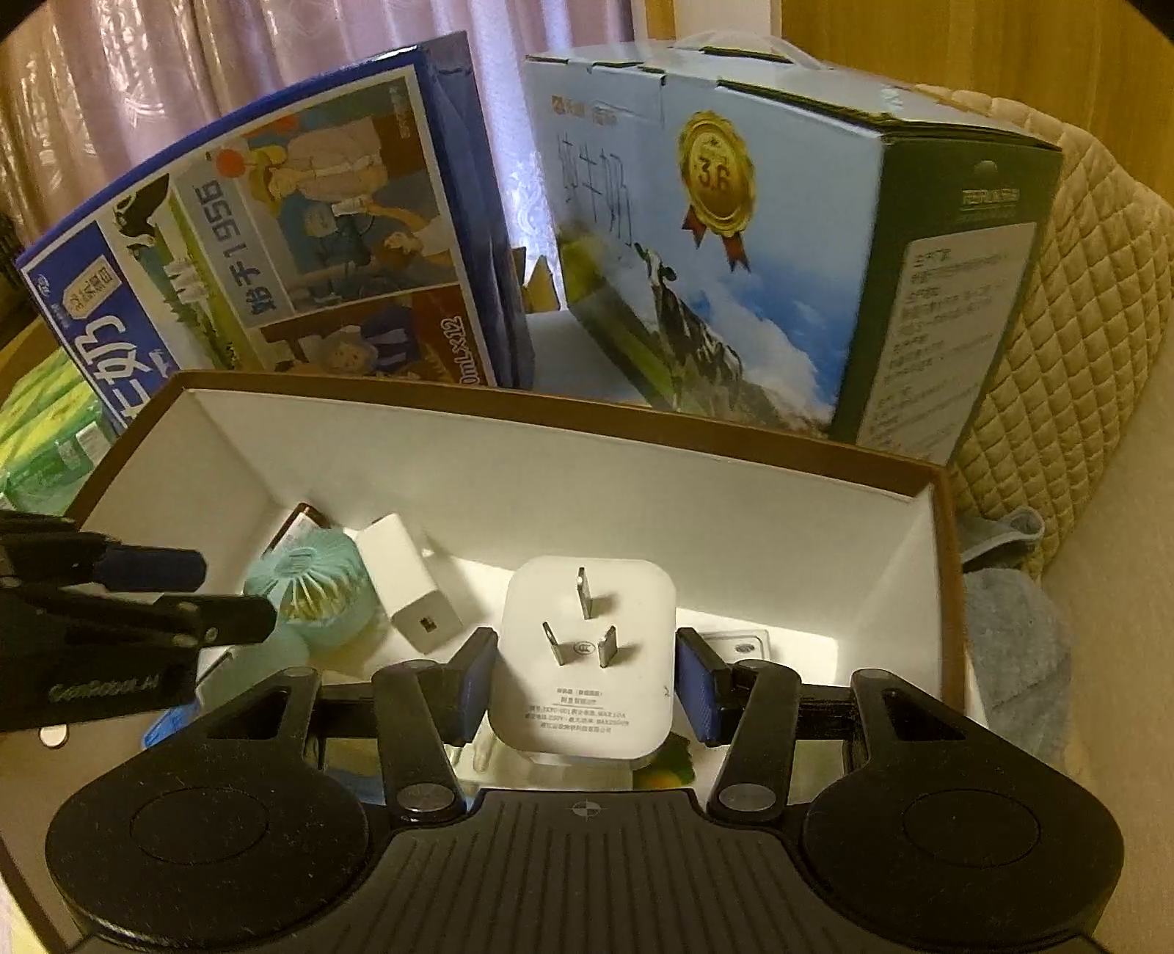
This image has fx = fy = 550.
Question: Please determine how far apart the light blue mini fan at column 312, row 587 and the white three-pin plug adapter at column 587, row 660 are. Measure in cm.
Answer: Approximately 15.9 centimeters.

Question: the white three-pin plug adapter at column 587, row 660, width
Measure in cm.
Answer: Probably around 4.2 centimeters.

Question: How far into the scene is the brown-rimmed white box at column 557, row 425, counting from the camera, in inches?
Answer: It's roughly 6.8 inches from the lens.

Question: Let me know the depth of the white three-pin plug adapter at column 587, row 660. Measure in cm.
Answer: Close to 12.6 centimeters.

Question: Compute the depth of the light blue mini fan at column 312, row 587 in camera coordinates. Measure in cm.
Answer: Looks like 22.6 centimeters.

